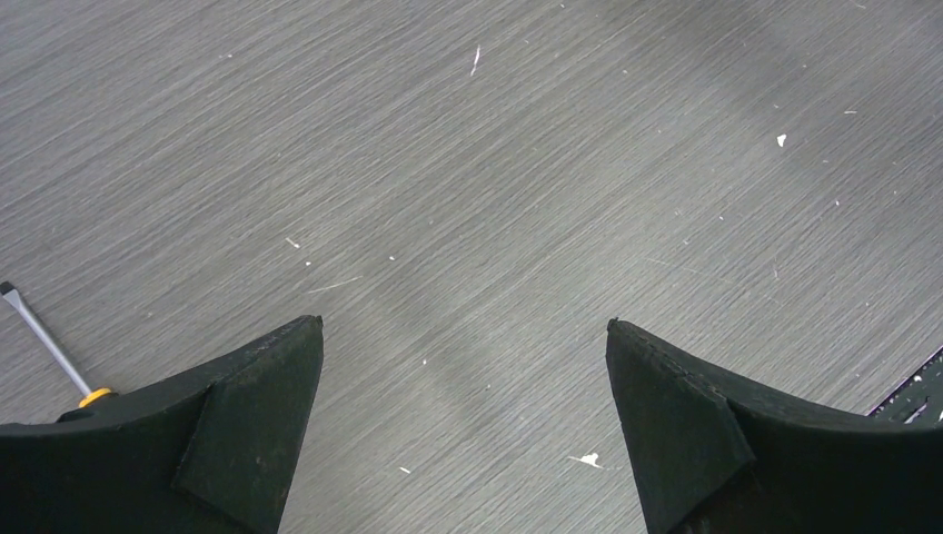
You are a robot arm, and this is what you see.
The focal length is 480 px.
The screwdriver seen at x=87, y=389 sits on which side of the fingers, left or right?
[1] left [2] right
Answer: 1
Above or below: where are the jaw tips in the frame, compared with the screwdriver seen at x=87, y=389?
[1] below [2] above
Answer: 2
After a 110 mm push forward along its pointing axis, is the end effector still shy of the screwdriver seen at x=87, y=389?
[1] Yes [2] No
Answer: 2
